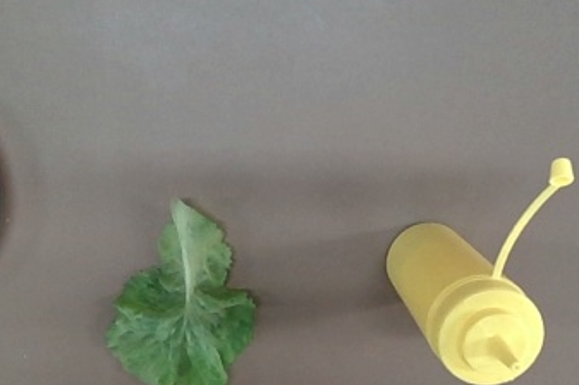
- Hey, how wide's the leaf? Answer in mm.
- ~111 mm.
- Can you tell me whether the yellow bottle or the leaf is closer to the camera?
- The yellow bottle.
